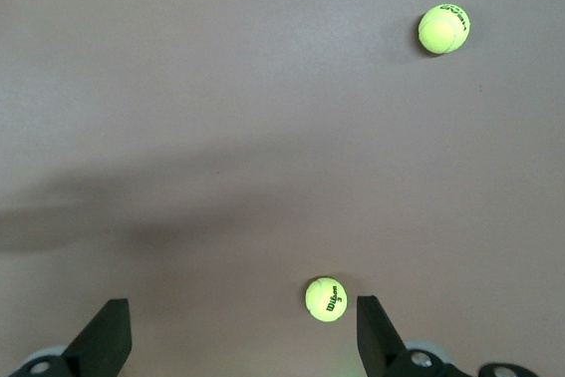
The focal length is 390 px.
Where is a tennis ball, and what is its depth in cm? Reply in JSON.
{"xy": [444, 25], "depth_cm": 52.3}
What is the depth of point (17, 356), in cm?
73.0
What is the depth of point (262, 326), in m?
0.693
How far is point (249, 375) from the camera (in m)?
0.715
